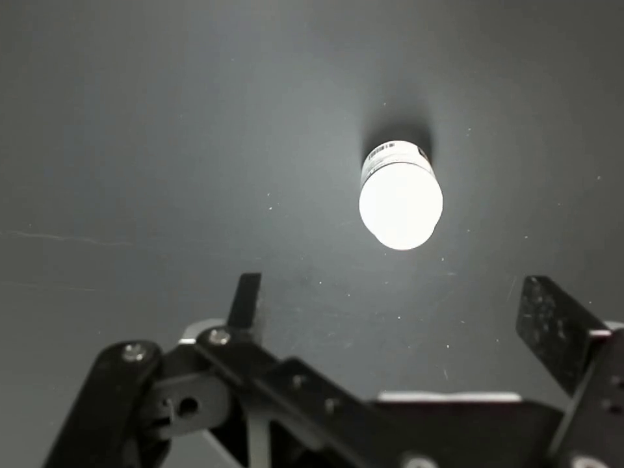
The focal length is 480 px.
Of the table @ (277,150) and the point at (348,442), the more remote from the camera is the table @ (277,150).
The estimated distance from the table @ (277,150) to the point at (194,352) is 30.9 cm.
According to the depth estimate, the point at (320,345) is 49.2 cm from the camera.
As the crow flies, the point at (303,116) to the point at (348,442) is 34.2 cm.
